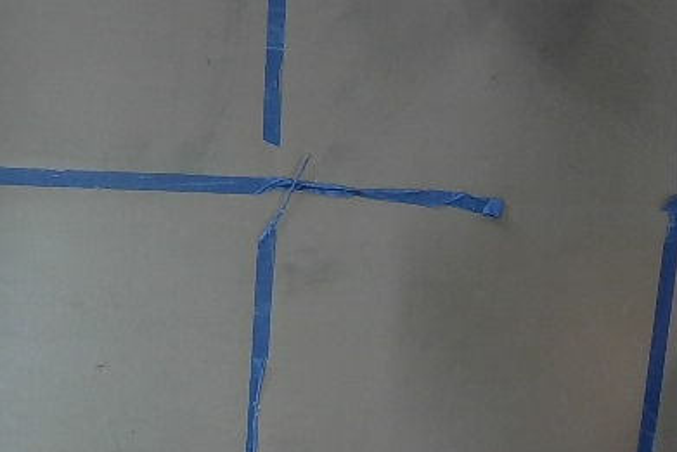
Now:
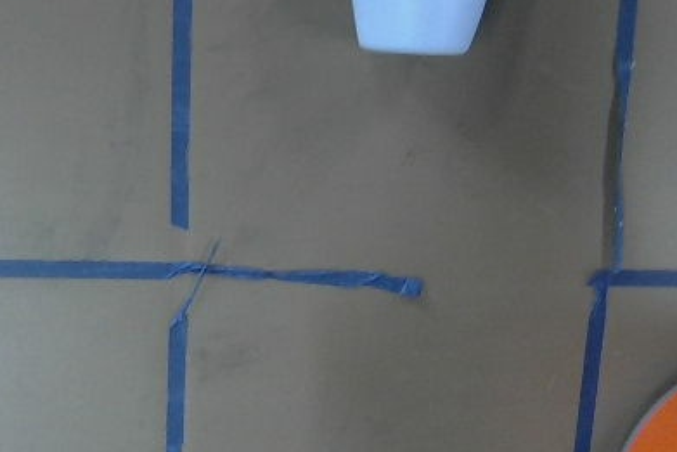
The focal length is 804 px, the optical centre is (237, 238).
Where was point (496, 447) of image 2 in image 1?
[570, 369]
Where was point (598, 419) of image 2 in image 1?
[670, 344]
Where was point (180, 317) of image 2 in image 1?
[269, 232]
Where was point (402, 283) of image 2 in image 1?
[484, 203]
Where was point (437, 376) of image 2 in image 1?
[515, 297]
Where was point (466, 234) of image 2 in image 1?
[547, 157]
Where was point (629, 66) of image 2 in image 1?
out of view
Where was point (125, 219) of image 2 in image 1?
[219, 134]
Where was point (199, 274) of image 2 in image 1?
[289, 190]
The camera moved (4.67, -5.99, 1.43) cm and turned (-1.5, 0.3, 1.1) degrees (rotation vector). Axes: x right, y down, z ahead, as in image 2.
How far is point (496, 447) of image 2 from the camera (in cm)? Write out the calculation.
In image 1: (570, 369)
Lens distortion: small
Corrected for the turn = (570, 369) rotated by (1.5, -0.3, -1.1) degrees = (566, 341)
Disparity in y = 341 - 447 = -106 px
Pixels from centre = 341 - 238 = 103 px
Depth = (focal length * move down - pixels from centre * move ahead) / disparity = (804 * (-5.99) - 103 * 1.43) / (-106) = (-4815.96 - 147.29) / (-106) = -4963.25 / (-106) = 46.8 cm
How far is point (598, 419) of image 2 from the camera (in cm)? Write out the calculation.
In image 1: (670, 344)
Lens distortion: small
Corrected for the turn = (670, 344) rotated by (1.5, -0.3, -1.1) degrees = (665, 314)
Disparity in y = 314 - 419 = -105 px
Pixels from centre = 314 - 238 = 76 px
Depth = (focal length * move down - pixels from centre * move ahead) / disparity = (804 * (-5.99) - 76 * 1.43) / (-105) = (-4815.96 - 108.68) / (-105) = -4924.64 / (-105) = 46.9 cm
